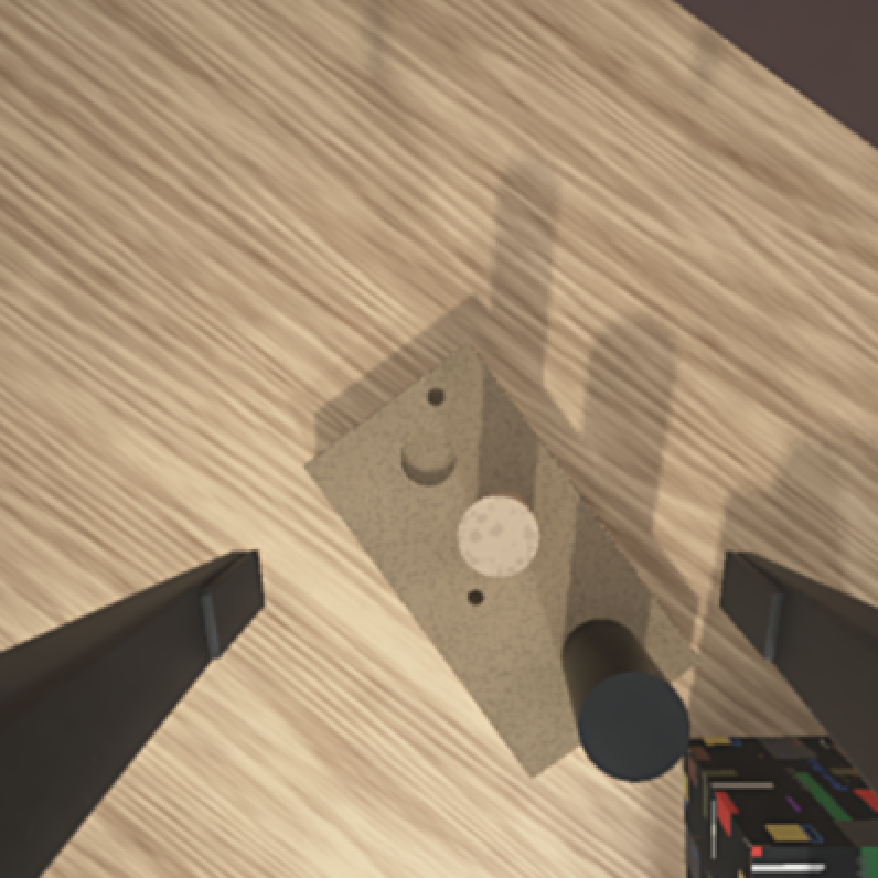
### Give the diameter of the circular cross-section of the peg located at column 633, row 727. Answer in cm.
3 cm

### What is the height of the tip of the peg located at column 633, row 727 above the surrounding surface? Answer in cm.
6 cm

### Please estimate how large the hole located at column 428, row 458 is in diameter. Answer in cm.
2 cm

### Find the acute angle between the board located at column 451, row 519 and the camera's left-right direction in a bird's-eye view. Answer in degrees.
54 degrees

